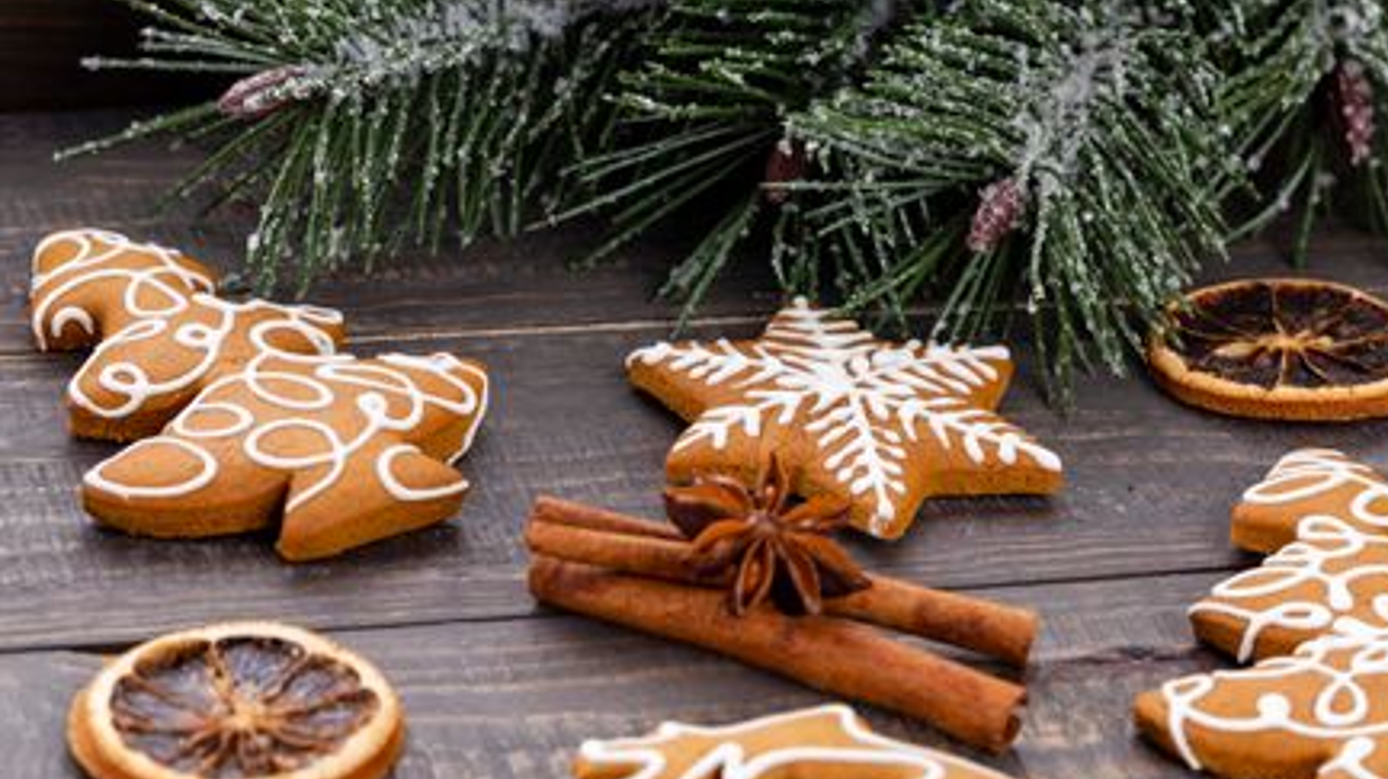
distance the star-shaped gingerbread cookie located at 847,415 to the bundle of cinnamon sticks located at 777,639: 6.0 cm
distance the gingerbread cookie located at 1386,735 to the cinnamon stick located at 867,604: 8.7 cm
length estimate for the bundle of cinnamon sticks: 8.3 cm
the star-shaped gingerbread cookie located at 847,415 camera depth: 65.6 cm
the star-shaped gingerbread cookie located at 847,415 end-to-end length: 7.5 cm
